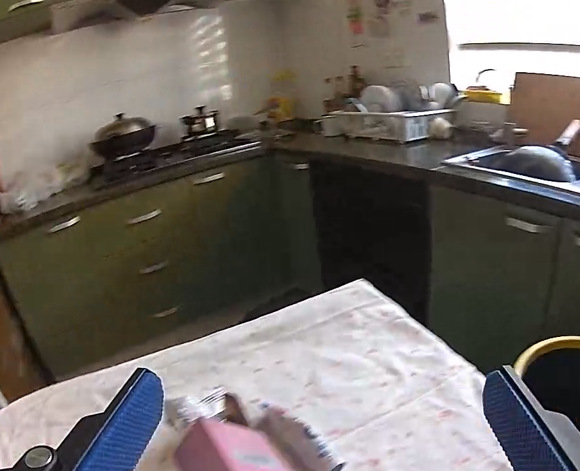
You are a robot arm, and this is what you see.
Need depth of the spot at (476, 118) from the camera. Tell me briefly.
Maybe 1.38 meters.

how far apart the spot at (476, 118) and the spot at (505, 171)
Tell me briefly.
Approximately 0.58 meters.

Find the real distance, not the image one, between the spot at (107, 267) and the spot at (510, 294). Tell me briefly.
About 1.44 meters.

